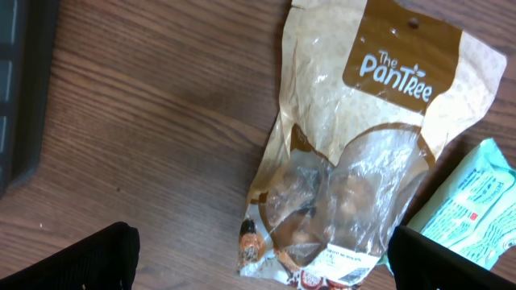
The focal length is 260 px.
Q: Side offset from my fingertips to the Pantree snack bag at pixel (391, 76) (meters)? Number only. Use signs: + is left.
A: -0.081
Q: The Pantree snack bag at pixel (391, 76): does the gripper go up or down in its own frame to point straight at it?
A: up
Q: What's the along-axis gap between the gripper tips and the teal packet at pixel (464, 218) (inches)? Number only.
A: 2.9
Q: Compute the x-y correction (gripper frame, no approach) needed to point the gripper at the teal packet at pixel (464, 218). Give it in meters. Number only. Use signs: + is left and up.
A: -0.149, -0.057
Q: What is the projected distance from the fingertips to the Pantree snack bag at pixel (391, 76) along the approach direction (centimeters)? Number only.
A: 8.9
